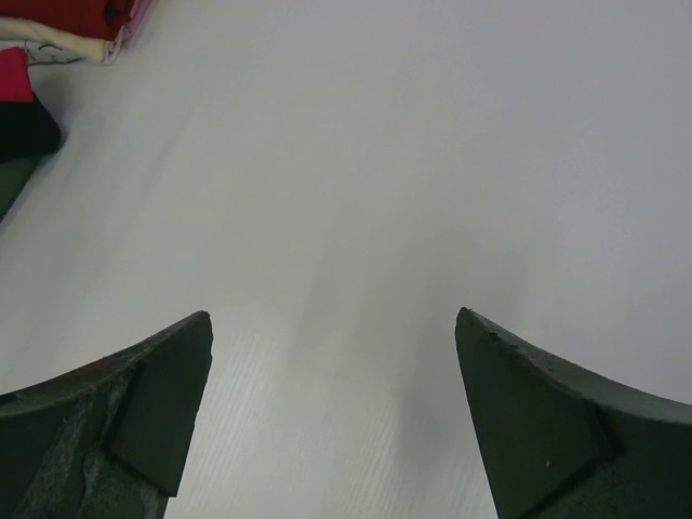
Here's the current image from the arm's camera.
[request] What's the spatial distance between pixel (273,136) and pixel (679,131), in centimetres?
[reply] 32.4 cm.
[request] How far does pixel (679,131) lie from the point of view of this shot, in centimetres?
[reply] 29.1 cm.
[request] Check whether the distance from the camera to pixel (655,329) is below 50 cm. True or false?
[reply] True.
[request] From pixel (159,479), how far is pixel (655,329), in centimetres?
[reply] 27.9 cm.
